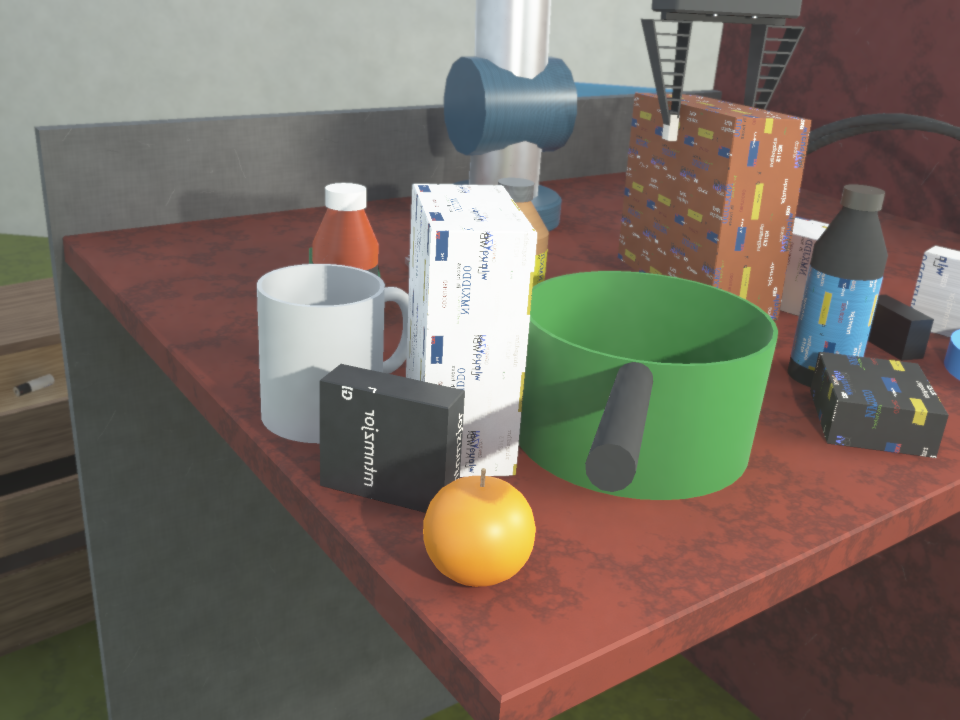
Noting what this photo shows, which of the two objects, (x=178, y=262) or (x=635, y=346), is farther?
(x=178, y=262)

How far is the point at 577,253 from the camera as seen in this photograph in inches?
42.25

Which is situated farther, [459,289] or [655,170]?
[655,170]

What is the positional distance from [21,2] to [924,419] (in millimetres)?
3721

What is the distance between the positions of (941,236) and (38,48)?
3.39 metres

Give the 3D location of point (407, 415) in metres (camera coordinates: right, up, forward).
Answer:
(-0.042, -0.032, 0.560)

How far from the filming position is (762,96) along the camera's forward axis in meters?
0.82

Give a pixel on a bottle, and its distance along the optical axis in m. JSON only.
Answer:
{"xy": [841, 284], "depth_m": 0.745}

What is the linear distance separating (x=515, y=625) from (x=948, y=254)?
0.62 meters

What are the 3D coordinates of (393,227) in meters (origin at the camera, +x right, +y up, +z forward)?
(-0.100, 0.154, 1.120)

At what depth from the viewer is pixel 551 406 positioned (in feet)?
2.03

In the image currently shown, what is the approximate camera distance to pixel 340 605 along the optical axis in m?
1.45

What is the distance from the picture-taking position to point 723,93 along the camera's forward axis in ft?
4.97

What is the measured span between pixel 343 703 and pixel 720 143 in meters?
1.14

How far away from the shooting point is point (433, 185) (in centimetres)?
64.6

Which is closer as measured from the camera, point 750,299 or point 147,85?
point 750,299

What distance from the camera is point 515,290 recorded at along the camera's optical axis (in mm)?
575

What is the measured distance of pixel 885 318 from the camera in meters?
0.86
